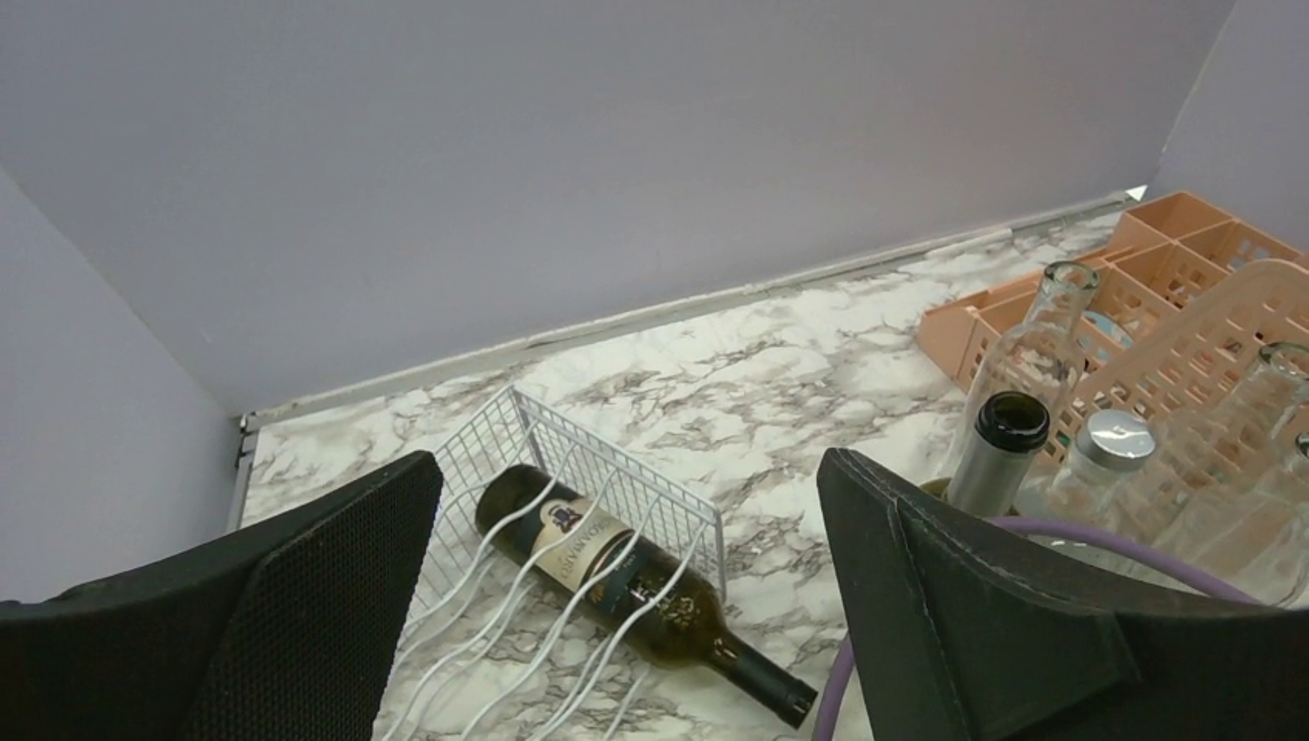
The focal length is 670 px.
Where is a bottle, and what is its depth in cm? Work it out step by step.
Location: (1033, 362)
Edge pixels: (984, 354), (1070, 397)
Span in pixels = sqrt((1070 - 984)^2 + (397 - 354)^2) = 96 px
True span: about 6.2 cm
Distance from the camera = focal length * true span / span in pixels = 670 * 6.2 / 96 = 43.3 cm
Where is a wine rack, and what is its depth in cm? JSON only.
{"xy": [479, 598], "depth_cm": 56.6}
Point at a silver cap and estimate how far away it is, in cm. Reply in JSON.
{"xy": [1115, 440], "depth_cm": 34.0}
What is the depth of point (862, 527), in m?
0.121
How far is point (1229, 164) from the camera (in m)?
0.788
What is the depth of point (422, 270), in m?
0.692
